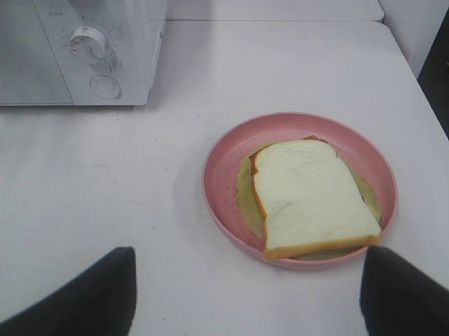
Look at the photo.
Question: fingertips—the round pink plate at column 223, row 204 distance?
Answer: 30.8 cm

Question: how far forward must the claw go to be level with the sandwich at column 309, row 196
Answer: 24.4 cm

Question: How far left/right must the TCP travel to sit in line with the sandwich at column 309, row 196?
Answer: 6.3 cm to the right

